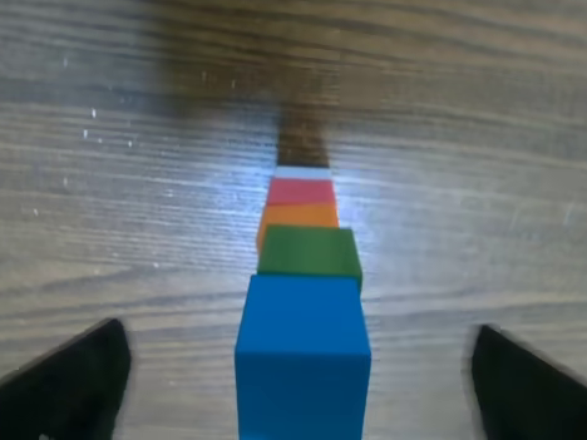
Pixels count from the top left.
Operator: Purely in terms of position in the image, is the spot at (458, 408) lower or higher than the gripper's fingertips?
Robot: The spot at (458, 408) is lower in the image.
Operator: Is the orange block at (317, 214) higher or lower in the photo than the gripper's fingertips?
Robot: In the photo, the orange block at (317, 214) appears higher than the gripper's fingertips.
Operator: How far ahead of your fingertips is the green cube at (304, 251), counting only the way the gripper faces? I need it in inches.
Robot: Roughly 0.9 in.
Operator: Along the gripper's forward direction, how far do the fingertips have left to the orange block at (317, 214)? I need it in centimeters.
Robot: It's 5.0 cm.
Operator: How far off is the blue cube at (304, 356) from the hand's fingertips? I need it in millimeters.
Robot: Something like 18 mm.
